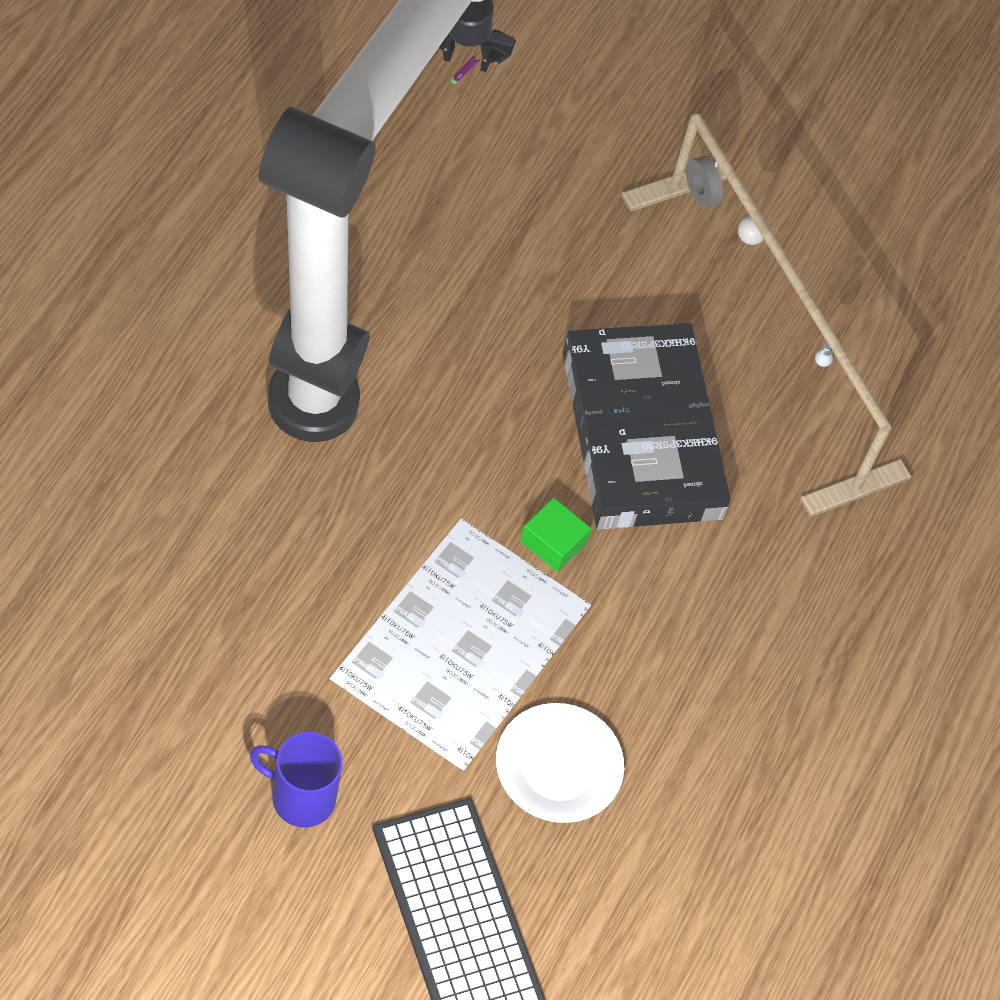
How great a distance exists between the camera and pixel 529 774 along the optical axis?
3284 millimetres

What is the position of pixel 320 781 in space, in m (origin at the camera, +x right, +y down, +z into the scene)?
(-0.224, 0.351, 3.244)

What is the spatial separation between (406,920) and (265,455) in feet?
2.223

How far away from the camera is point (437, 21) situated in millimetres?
3111

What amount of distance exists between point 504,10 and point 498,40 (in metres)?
0.460

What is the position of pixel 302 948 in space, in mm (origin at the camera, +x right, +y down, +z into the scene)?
(-239, 542, 3140)

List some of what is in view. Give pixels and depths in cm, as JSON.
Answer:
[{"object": "mug", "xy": [303, 777], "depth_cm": 324.4}, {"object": "plate", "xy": [560, 762], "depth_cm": 329.7}]

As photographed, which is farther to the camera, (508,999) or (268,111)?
(268,111)

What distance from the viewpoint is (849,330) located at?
3681 mm

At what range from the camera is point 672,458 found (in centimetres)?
347.5

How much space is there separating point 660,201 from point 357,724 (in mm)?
942

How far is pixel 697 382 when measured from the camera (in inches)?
139.33

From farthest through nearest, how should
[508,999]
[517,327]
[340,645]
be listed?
1. [517,327]
2. [340,645]
3. [508,999]

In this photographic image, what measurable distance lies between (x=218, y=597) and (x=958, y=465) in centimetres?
104.0

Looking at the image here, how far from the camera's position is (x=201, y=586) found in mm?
3360

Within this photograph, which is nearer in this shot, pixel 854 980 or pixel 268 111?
pixel 854 980

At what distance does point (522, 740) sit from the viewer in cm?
330.0

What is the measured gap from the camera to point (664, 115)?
12.560 ft
